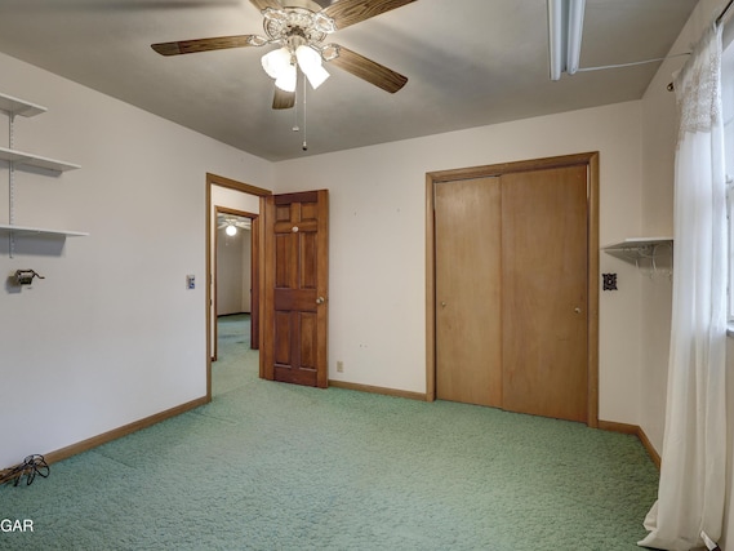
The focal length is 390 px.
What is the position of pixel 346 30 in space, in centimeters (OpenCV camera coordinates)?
(-11, -130, 205)

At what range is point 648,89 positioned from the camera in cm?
278

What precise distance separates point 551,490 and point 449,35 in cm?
260

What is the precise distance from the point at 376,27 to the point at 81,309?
2604 millimetres

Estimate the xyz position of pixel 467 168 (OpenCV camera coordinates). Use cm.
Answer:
(91, -97, 356)

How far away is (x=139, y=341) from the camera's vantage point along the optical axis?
3.01 meters

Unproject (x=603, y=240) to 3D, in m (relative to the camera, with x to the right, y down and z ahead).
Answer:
(1.83, -0.27, 3.10)

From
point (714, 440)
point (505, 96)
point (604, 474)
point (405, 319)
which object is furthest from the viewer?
point (405, 319)

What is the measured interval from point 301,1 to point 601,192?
2.62 m

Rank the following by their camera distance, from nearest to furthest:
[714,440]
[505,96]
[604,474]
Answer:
[714,440] → [604,474] → [505,96]

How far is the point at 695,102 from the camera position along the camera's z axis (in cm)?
173

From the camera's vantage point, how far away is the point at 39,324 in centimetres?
237

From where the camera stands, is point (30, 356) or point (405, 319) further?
point (405, 319)

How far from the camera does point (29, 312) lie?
2.32 meters

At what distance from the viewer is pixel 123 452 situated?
2594 mm

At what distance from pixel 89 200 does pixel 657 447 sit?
418 cm

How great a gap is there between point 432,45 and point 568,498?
2631 millimetres

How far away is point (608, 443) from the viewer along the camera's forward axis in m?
2.87

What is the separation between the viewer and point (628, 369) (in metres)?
3.07

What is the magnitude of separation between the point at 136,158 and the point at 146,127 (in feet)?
0.93

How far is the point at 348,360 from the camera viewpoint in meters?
4.11

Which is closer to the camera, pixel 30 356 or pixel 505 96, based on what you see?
pixel 30 356
